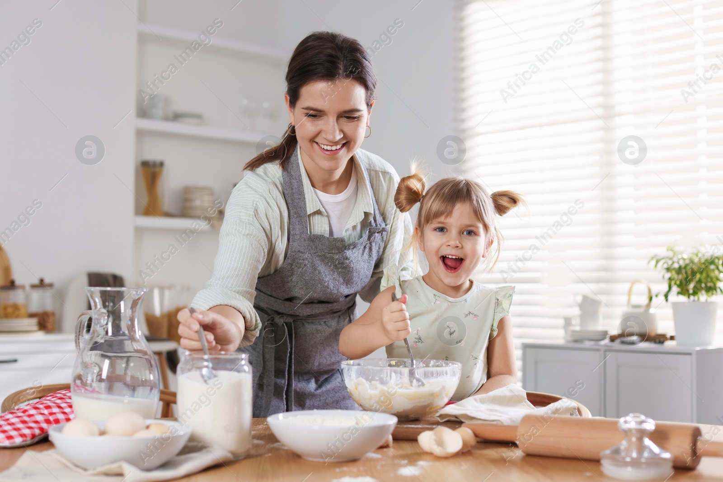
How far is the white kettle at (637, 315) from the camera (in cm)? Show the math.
Edges: (642, 280), (630, 335)
Real span: about 23.9 cm
Apparent span = sqrt((642 - 630)^2 + (335 - 280)^2) = 56 px
Focal length: about 630 px
Distance from the camera = focal length * real span / apparent span = 630 * 23.9 / 56 = 268.9 cm
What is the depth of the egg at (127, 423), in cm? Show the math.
Edges: (104, 424), (145, 424)
Real span: about 4.9 cm
Apparent span = 145 - 104 = 41 px
Distance from the camera = focal length * real span / apparent span = 630 * 4.9 / 41 = 75.3 cm
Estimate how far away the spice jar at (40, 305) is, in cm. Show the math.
Edges: (40, 277), (43, 330)
Real span: about 26.3 cm
Apparent span = sqrt((43 - 40)^2 + (330 - 277)^2) = 53 px
Distance from the camera = focal length * real span / apparent span = 630 * 26.3 / 53 = 312.6 cm
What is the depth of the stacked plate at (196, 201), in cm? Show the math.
Edges: (181, 209), (216, 209)
Real span: about 21.2 cm
Apparent span = 216 - 181 = 35 px
Distance from the camera = focal length * real span / apparent span = 630 * 21.2 / 35 = 381.6 cm
